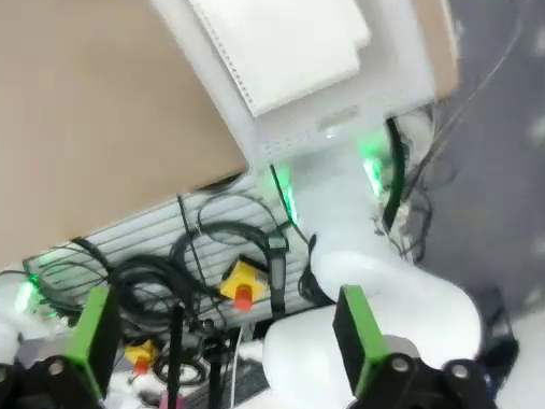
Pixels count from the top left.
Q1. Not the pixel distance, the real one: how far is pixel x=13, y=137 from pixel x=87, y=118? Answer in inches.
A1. 5.0 inches

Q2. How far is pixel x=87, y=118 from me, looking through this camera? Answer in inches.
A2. 17.8 inches

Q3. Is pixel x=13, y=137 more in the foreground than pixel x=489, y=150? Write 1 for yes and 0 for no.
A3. 1

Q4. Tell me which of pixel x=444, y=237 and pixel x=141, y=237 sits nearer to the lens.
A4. Pixel x=141, y=237

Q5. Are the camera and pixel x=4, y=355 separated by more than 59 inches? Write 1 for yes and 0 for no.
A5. 0

